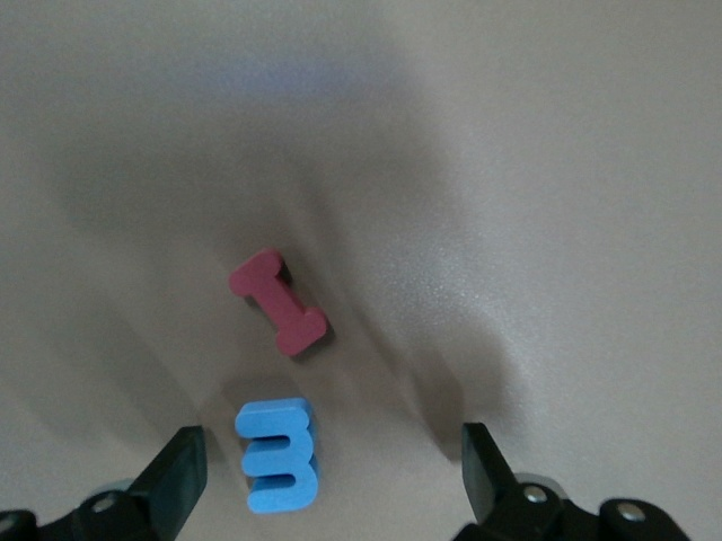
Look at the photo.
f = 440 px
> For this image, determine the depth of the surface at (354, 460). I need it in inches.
roughly 5.9 in
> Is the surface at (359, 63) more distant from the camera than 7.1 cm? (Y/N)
Y
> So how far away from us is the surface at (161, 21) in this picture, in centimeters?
roughly 12.8 cm
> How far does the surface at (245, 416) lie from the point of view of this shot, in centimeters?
roughly 14.1 cm
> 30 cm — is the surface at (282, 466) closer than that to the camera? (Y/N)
Y
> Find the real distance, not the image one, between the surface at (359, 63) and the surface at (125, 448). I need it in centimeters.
roughly 14.7 cm
